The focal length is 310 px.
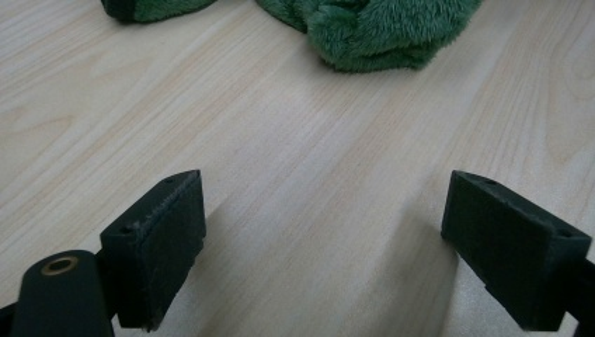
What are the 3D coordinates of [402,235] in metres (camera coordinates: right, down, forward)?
(0.035, 0.022, 0.103)

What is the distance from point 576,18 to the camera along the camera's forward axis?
6.11 inches

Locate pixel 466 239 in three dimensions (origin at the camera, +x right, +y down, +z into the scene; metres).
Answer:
(0.045, 0.019, 0.081)

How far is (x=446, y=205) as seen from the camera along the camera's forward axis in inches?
3.53

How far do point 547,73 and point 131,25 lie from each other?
201 mm

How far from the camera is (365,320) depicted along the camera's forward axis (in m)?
0.09

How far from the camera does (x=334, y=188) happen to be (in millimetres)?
111

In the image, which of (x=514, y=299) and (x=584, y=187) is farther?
(x=584, y=187)

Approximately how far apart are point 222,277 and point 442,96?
0.11m

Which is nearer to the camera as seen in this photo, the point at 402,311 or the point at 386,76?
the point at 402,311

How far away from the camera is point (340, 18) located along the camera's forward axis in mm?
121

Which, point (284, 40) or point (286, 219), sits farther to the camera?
point (284, 40)

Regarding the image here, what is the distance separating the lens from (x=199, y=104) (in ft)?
0.42

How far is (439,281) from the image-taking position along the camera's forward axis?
0.10 meters

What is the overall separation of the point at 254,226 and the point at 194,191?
28 millimetres

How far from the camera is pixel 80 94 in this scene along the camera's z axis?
0.430 feet

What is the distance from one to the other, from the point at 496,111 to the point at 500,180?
3.3cm

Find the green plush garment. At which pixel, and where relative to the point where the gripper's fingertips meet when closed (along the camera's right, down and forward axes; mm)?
(379, 32), offset (22, -60, 5)
